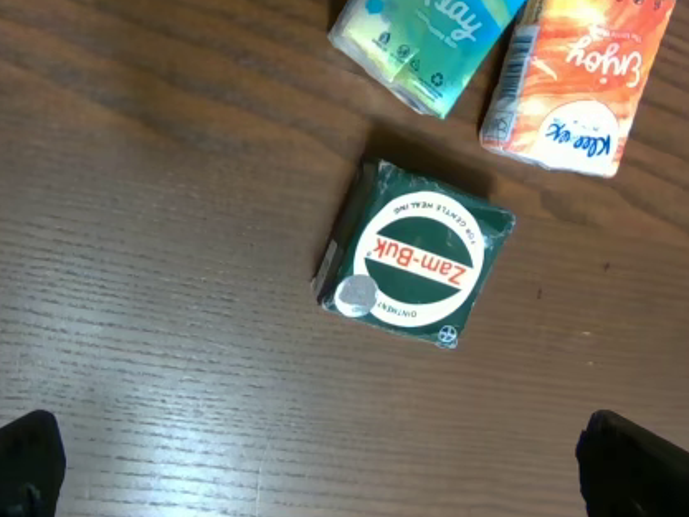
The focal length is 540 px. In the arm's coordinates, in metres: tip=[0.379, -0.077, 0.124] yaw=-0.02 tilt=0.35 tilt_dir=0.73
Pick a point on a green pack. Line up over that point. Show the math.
Green pack: at (420, 235)
Going straight down, the gripper lands at: (232, 266)
Error right in the picture ≈ 0.069 m
Error up in the picture ≈ 0.015 m
Picture right, in the arm's axes = (cos(yaw), sin(yaw)) = (cos(-0.02), sin(-0.02)) = (1.000, -0.020)
Picture up, in the arm's axes = (-sin(yaw), cos(yaw)) = (0.020, 1.000)
Move = error right × picture right + error up × picture up = 0.069 × (1.000, -0.020) + 0.015 × (0.020, 1.000) = (0.069, 0.014) m
Goal = tip + move = (0.379, -0.077) + (0.069, 0.014) = (0.448, -0.063) m
Distance to move = √(0.069² + 0.014²) = 0.070 m
Lined up before moving (within 0.02 m)? 0.070 ≥ 0.02, so no
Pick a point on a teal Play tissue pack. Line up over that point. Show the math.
Teal Play tissue pack: at (435, 4)
Going straight down, the gripper lands at: (232, 266)
Error right in the picture ≈ 0.067 m
Error up in the picture ≈ 0.096 m
Picture right, in the arm's axes = (cos(yaw), sin(yaw)) = (cos(-0.02), sin(-0.02)) = (1.000, -0.020)
Picture up, in the arm's axes = (-sin(yaw), cos(yaw)) = (0.020, 1.000)
Move = error right × picture right + error up × picture up = 0.067 × (1.000, -0.020) + 0.096 × (0.020, 1.000) = (0.069, 0.095) m
Goal = tip + move = (0.379, -0.077) + (0.069, 0.095) = (0.448, 0.018) m
Distance to move = √(0.069² + 0.095²) = 0.117 m
Lined up before moving (within 0.02 m)? 0.117 ≥ 0.02, so no
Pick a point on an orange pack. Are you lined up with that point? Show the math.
Orange pack: at (589, 32)
Going straight down, the gripper lands at: (232, 266)
Error right in the picture ≈ 0.132 m
Error up in the picture ≈ 0.092 m
Picture right, in the arm's axes = (cos(yaw), sin(yaw)) = (cos(-0.02), sin(-0.02)) = (1.000, -0.020)
Picture up, in the arm's axes = (-sin(yaw), cos(yaw)) = (0.020, 1.000)
Move = error right × picture right + error up × picture up = 0.132 × (1.000, -0.020) + 0.092 × (0.020, 1.000) = (0.134, 0.089) m
Goal = tip + move = (0.379, -0.077) + (0.134, 0.089) = (0.513, 0.012) m
Distance to move = √(0.134² + 0.089²) = 0.161 m
Lined up (within 0.02 m)? 0.161 ≥ 0.02, so no
